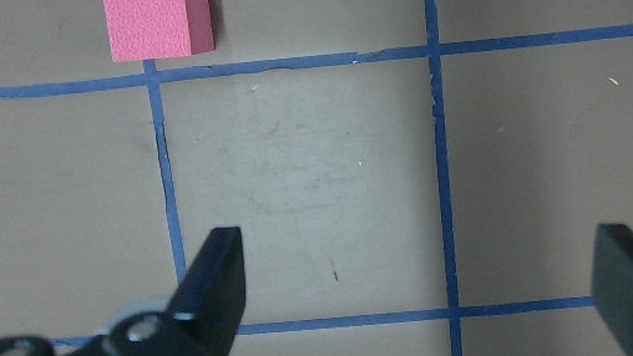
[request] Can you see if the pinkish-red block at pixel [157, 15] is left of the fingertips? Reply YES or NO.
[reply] YES
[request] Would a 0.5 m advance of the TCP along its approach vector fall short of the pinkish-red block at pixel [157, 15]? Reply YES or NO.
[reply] NO
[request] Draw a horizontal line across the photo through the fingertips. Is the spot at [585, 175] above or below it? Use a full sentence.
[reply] In the photo, the spot at [585, 175] is above the fingertips.
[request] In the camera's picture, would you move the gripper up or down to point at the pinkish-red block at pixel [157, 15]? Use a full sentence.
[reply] Pointing the TCP at the pinkish-red block at pixel [157, 15] means moving it in the image up.
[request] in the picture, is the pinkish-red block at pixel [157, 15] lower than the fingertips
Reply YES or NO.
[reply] NO.
